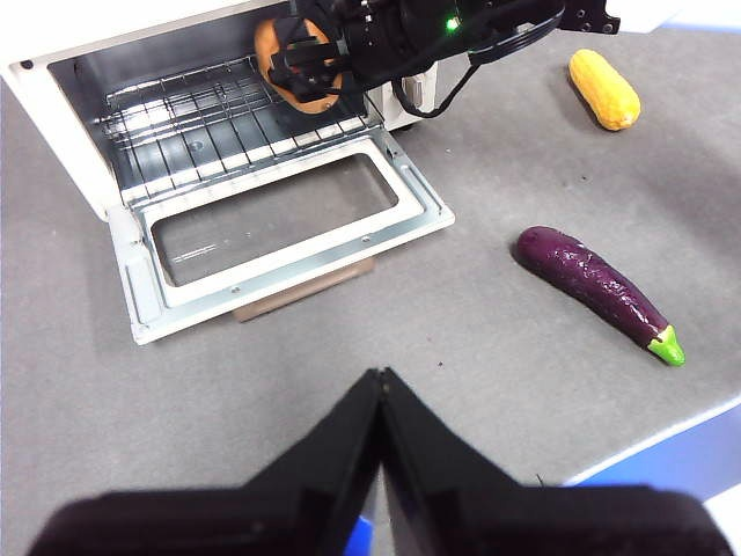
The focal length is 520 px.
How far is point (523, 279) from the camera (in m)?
0.496
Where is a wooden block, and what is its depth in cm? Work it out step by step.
Location: (303, 293)
Edge pixels: (235, 317), (374, 263)
Size in pixels = sqrt((374 - 235)^2 + (317 - 263)^2) = 149 px
True size: about 13.9 cm
Distance = focal length * true size / size in pixels = 520 * 13.9 / 149 = 48.5 cm
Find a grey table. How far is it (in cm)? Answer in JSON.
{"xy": [486, 349], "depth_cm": 45.6}
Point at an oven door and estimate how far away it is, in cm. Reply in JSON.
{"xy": [279, 226], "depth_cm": 53.9}
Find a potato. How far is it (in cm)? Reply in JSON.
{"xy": [268, 45], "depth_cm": 45.5}
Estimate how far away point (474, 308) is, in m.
0.479
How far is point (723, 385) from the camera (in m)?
0.432
